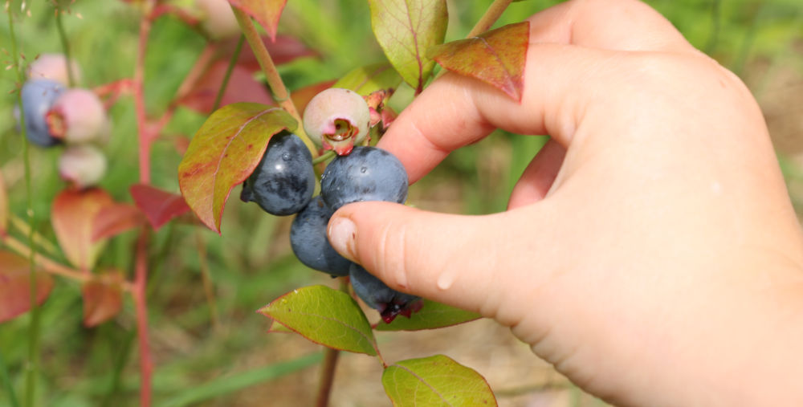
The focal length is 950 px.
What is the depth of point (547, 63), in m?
0.174
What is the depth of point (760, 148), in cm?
16.9
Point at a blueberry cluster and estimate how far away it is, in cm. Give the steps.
Position in the image: (315, 212)
Edges: (274, 136), (412, 311)
Apparent span = √((412 - 274)² + (311 - 136)²) = 223 px
Real span ≈ 4.0 cm
Distance = focal length × real span / apparent span = 950 × 4.0 / 223 = 17.0 cm
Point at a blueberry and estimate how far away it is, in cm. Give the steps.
Position in the image: (364, 178)
Edges: (320, 183), (406, 173)
Apparent span = √((406 - 320)² + (183 - 173)²) = 87 px
Real span ≈ 1.5 cm
Distance = focal length × real span / apparent span = 950 × 1.5 / 87 = 16.4 cm
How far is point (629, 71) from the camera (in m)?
0.168
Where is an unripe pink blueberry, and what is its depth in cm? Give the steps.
Position in the image: (337, 120)
Edges: (303, 118), (370, 120)
Apparent span = √((370 - 303)² + (120 - 118)²) = 67 px
Real span ≈ 1.2 cm
Distance = focal length × real span / apparent span = 950 × 1.2 / 67 = 17.0 cm
